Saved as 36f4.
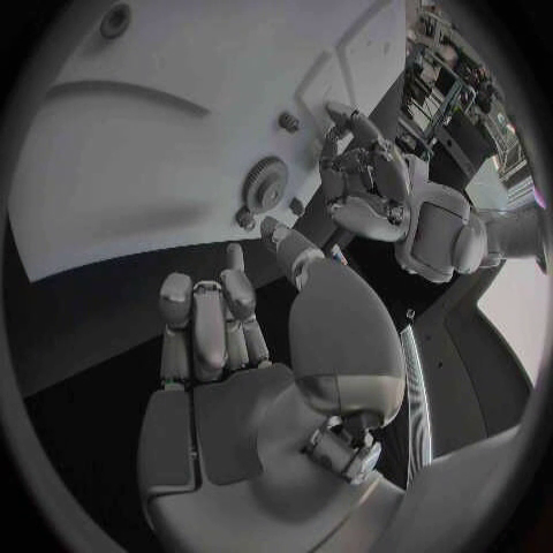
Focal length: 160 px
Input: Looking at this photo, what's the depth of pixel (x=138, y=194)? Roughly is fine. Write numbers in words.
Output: Eight centimetres
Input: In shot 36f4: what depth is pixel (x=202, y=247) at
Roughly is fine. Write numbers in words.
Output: Sixteen centimetres
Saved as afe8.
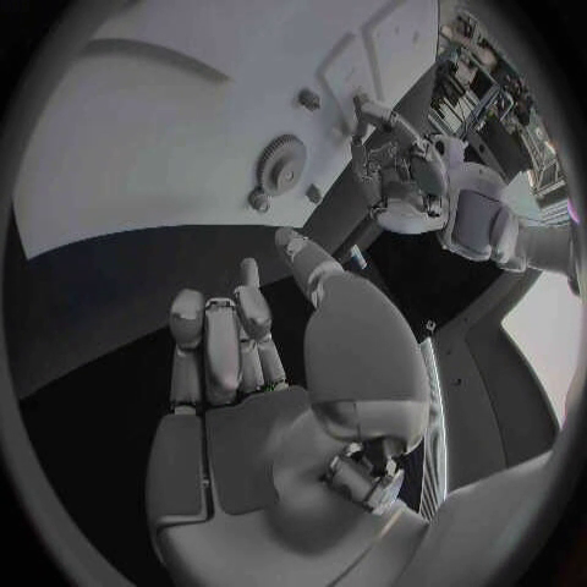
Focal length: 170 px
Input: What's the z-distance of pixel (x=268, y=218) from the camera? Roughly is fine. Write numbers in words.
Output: Twenty-two centimetres
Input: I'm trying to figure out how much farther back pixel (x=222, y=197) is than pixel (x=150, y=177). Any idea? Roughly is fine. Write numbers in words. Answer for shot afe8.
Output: Six centimetres
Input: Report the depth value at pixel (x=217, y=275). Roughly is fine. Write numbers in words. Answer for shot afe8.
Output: Twenty-two centimetres
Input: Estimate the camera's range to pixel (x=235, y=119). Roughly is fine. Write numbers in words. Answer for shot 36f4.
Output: Ten centimetres
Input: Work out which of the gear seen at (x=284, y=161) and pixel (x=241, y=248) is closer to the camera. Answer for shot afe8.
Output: The gear seen at (x=284, y=161)
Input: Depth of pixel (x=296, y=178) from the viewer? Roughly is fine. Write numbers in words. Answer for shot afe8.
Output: Seventeen centimetres
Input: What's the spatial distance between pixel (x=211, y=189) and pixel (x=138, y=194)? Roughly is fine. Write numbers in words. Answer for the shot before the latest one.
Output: Six centimetres
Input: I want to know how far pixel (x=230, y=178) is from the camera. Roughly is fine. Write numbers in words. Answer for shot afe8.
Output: Thirteen centimetres
